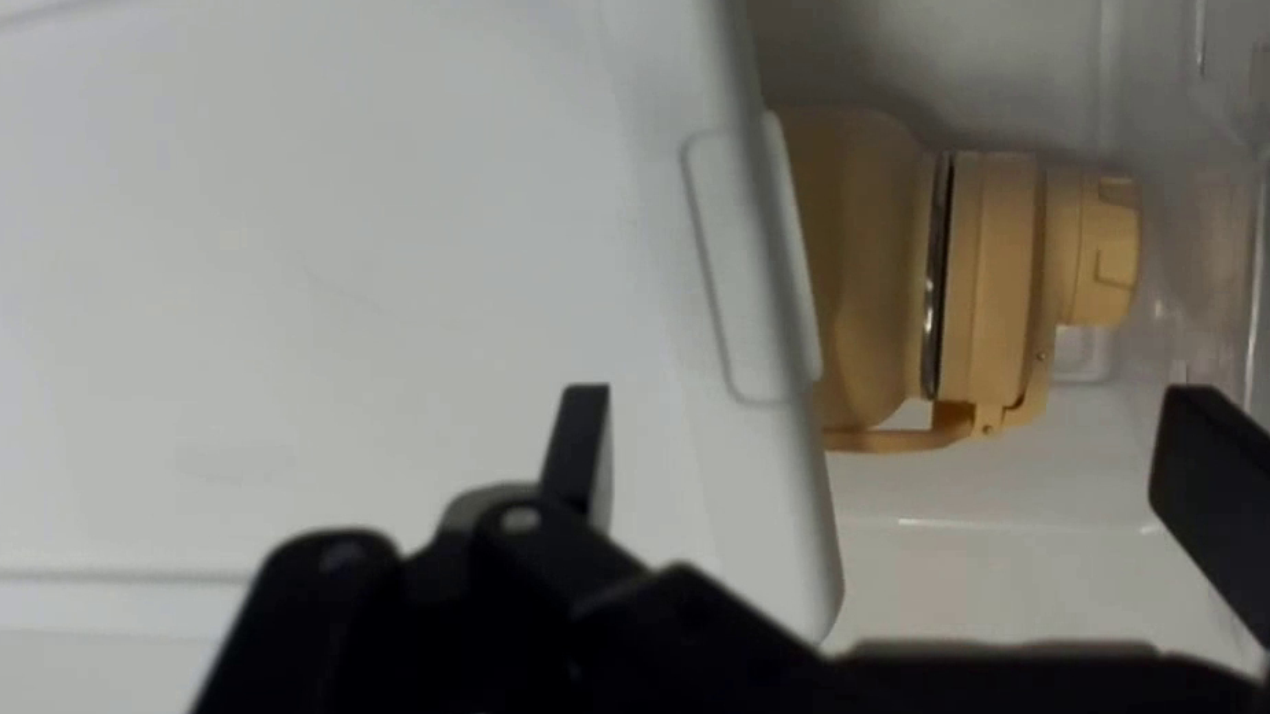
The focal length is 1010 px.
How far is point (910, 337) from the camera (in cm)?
24.5
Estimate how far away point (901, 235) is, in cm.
24.0
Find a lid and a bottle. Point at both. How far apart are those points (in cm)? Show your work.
Lid: at (293, 155), depth ≈ 23.7 cm
Bottle: at (971, 247), depth ≈ 23.7 cm
Offset across the image ≈ 16.1 cm
Depth offset = 23.7 - 23.7 = 0.0 cm
Total distance = sqrt(offset across the image^2 + depth offset^2) = sqrt(16.1^2 + 0.0^2) = 16.1 cm
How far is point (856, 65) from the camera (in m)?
0.301
